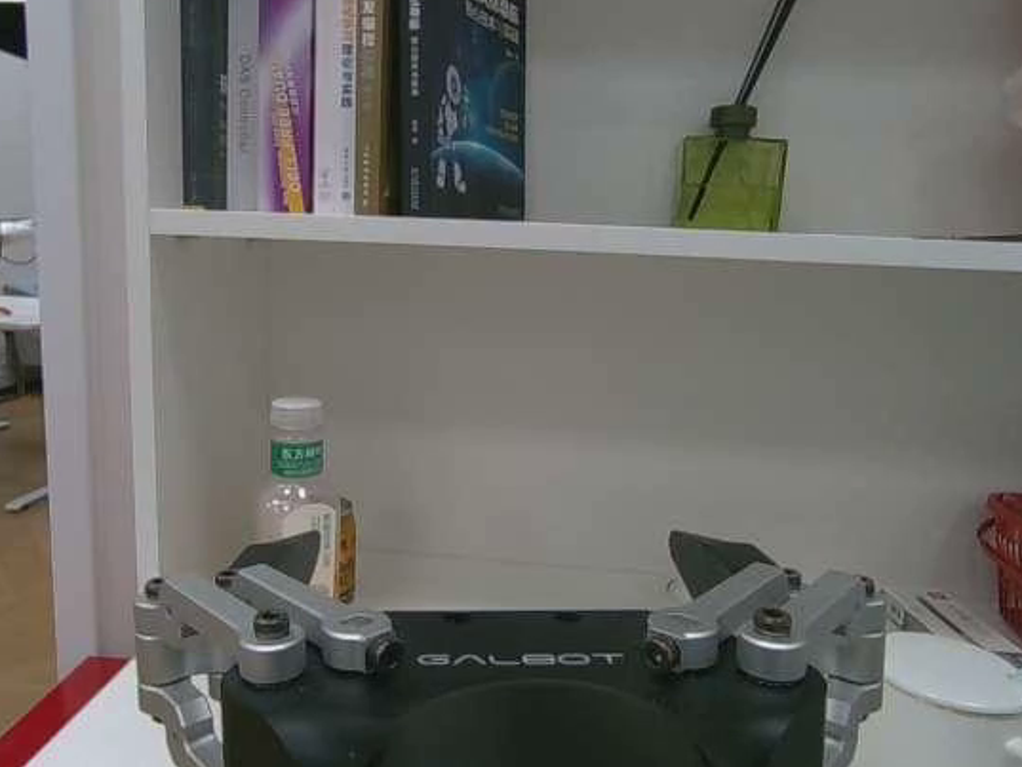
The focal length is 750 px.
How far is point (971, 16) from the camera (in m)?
0.659
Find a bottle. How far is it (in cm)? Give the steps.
Pixel: (731, 172)
Edges: (681, 163), (785, 173)
Size in pixels = √((785 − 681)² + (173 − 163)²) = 104 px
Actual size ≈ 9.1 cm
Depth = focal length × actual size ÷ size in pixels = 750 × 9.1 ÷ 104 = 65.6 cm
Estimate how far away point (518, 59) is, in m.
0.684
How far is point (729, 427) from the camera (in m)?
0.744
